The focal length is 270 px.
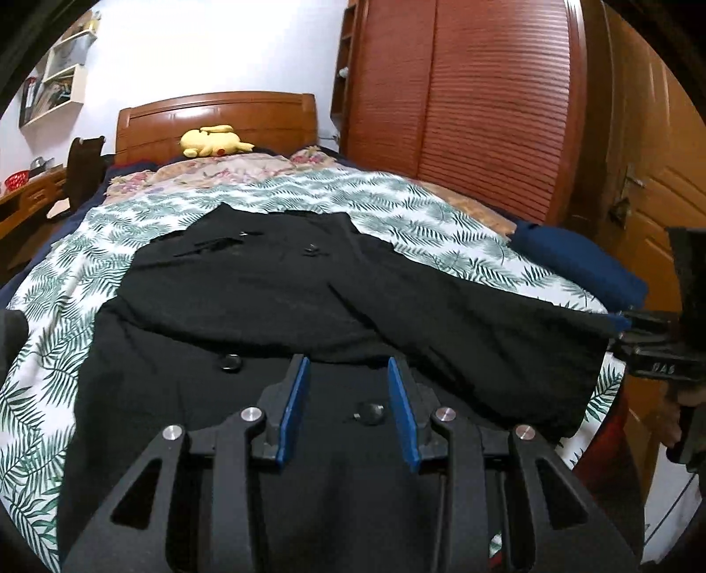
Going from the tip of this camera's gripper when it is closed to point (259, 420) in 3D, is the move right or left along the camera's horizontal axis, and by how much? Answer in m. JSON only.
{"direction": "left", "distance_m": 0.028}

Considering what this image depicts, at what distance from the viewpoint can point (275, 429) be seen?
71 millimetres

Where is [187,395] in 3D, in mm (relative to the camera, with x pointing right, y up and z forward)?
(-136, -84, 183)

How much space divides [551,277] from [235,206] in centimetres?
79.7

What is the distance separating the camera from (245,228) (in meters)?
0.498

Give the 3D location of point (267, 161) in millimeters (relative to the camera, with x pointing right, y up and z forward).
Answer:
(-468, 730, 1330)

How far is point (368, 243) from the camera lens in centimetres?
47.1

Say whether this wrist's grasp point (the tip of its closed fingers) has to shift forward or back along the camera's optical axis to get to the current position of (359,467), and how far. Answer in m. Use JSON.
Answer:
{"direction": "forward", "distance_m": 0.022}

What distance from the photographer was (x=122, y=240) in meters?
0.441

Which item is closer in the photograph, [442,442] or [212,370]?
[442,442]

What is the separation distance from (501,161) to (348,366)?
36.26 inches

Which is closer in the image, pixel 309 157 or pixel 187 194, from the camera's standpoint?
pixel 187 194

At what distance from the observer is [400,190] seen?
0.786 m

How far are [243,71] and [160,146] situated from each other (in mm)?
785

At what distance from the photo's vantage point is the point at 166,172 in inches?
43.58

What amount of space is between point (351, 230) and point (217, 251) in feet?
0.814

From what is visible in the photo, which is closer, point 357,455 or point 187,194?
point 357,455

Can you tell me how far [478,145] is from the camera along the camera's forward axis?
0.829 meters

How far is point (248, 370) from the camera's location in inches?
8.77

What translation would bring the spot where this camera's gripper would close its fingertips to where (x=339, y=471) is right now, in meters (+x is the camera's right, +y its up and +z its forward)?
(-0.008, -0.081, 0.019)

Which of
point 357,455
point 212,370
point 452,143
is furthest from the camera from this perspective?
point 452,143

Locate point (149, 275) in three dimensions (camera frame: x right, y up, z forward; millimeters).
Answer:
(-286, 25, 306)

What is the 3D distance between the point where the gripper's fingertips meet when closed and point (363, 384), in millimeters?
99

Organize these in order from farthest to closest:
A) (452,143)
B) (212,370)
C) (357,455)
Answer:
(452,143), (212,370), (357,455)

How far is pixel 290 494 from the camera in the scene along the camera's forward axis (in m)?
0.130

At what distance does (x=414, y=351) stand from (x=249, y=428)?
196 mm

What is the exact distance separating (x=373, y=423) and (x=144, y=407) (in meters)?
0.182
